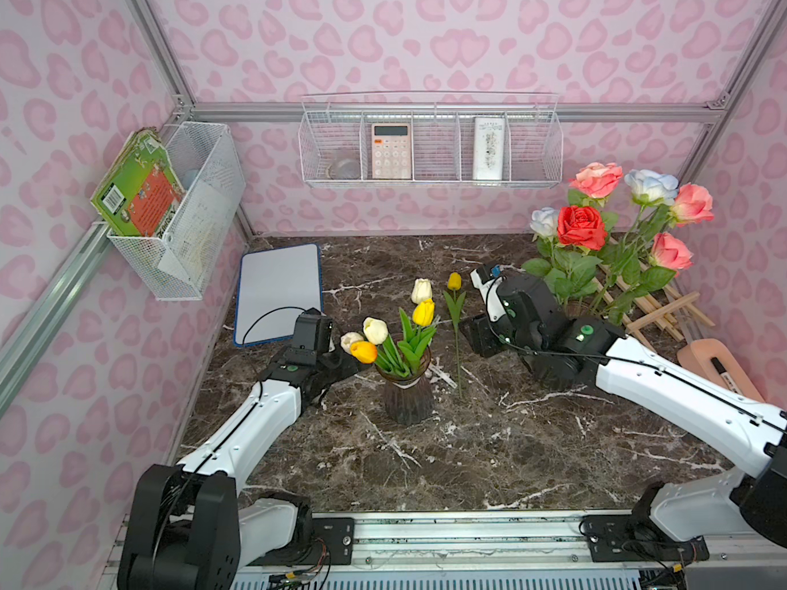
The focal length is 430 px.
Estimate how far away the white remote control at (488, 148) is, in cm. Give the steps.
Edge pixels: (488, 116), (488, 181)
Actual size ≈ 14.0 cm
Apparent size = 181 - 116 = 65 px
Depth = focal length * actual size / apparent size = 430 * 14.0 / 65 = 92.6 cm
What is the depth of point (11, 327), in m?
0.576
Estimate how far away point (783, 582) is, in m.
0.710
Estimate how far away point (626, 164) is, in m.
1.107
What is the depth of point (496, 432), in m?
0.871
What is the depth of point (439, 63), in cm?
91.8
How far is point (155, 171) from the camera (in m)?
0.767
